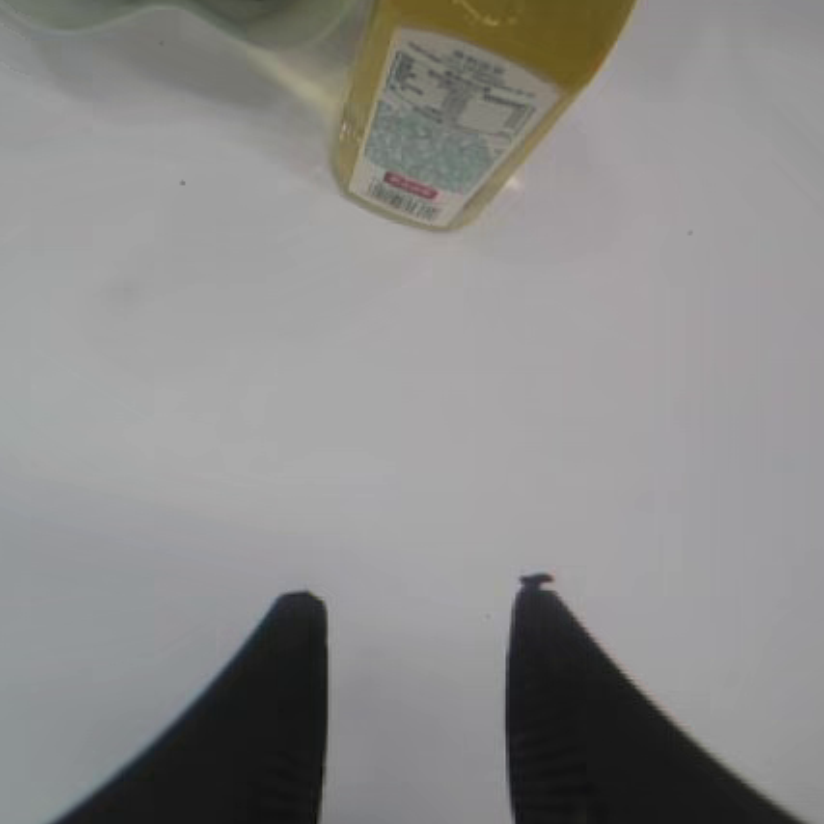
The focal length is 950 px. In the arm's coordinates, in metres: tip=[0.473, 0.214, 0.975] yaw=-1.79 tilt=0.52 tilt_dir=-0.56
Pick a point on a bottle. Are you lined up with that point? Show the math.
Bottle: at (471, 64)
Spot straight below the gripper: (294, 572)
Error right in the picture ≈ 0.029 m
Error up in the picture ≈ 0.126 m
Picture right, in the arm's axes = (cos(yaw), sin(yaw)) = (cos(-1.79), sin(-1.79)) = (-0.217, -0.976)
Picture up, in the arm's axes = (-sin(yaw), cos(yaw)) = (0.976, -0.217)
Move = error right * picture right + error up * picture up = 0.029 * (-0.217, -0.976) + 0.126 * (0.976, -0.217) = (0.117, -0.056) m
Goal = tip + move = (0.473, 0.214) + (0.117, -0.056) = (0.590, 0.158) m
Distance to move = sqrt(0.117^2 + (-0.056)^2) = 0.130 m
Lined up (within 0.02 m)? 0.130 >= 0.02, so no
